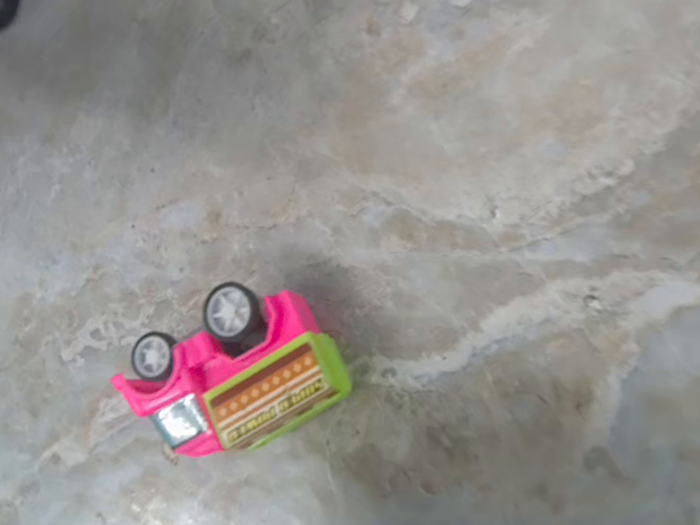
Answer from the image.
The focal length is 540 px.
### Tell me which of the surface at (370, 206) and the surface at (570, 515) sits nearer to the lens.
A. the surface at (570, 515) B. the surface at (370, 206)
A. the surface at (570, 515)

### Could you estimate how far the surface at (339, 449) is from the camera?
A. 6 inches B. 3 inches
A. 6 inches

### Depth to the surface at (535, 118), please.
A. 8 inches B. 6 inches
B. 6 inches

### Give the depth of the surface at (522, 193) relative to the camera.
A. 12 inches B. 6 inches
B. 6 inches

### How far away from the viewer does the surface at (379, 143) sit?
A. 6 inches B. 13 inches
A. 6 inches

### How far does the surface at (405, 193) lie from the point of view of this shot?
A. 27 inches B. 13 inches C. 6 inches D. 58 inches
C. 6 inches

